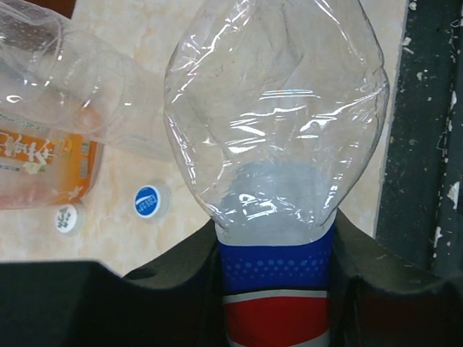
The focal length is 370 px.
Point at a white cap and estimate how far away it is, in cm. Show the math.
Location: (70, 217)
Edge pixels: (69, 204), (69, 234)
Size in the image = 234 - 204 = 30 px
True size ≈ 2.9 cm
Distance from the camera = focal length * true size / size in the image = 370 * 2.9 / 30 = 35.8 cm
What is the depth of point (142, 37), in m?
0.378
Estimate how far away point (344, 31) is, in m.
0.092
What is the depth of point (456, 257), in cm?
23.5
